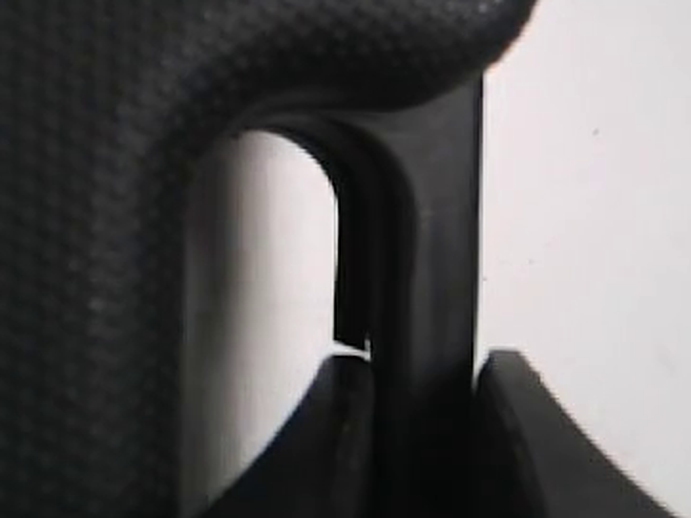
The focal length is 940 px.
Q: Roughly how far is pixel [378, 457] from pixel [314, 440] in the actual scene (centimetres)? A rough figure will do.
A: 2 cm
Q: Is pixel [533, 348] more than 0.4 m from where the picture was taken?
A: No
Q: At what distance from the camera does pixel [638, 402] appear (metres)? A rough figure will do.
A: 0.22 m
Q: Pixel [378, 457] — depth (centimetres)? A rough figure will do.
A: 11 cm
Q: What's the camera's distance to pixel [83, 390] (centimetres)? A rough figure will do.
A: 9 cm
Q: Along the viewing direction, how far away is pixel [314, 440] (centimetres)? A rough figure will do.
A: 9 cm
